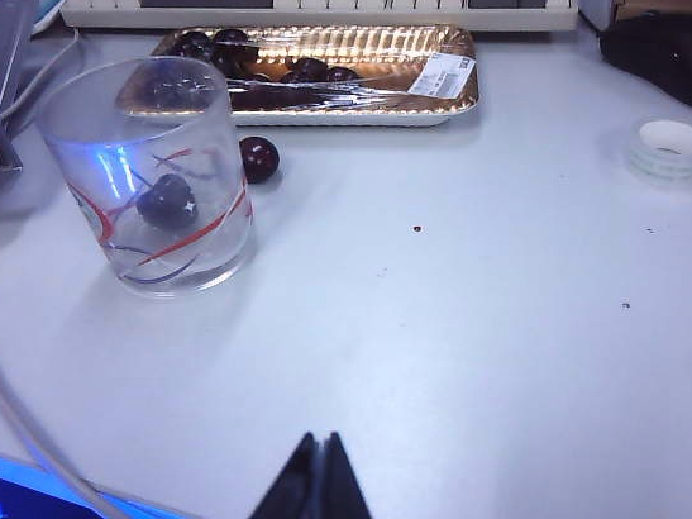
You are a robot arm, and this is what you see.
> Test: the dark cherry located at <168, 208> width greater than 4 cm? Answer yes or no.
No.
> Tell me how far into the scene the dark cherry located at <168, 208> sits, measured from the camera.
Approximately 24.8 cm.
